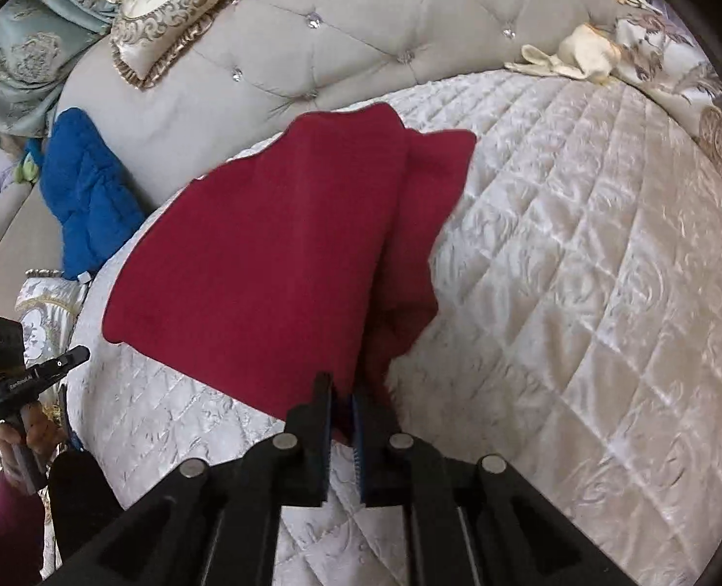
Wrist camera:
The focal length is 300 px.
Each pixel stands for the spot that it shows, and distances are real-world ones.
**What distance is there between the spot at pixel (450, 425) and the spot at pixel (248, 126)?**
52 cm

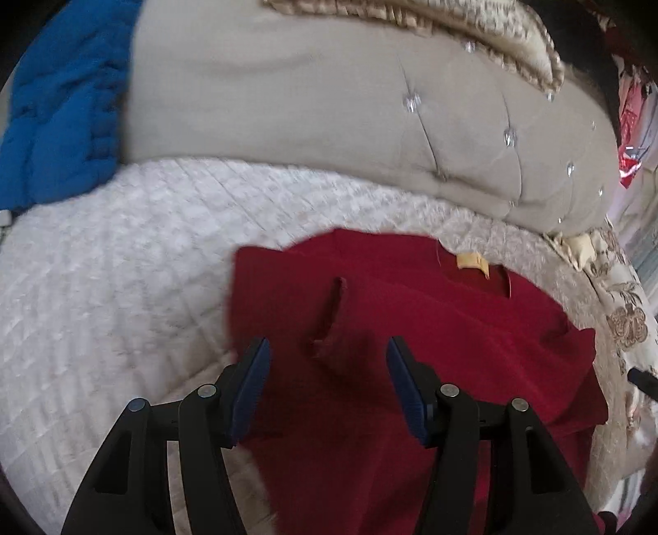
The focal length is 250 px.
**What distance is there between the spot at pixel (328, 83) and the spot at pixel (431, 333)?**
31 cm

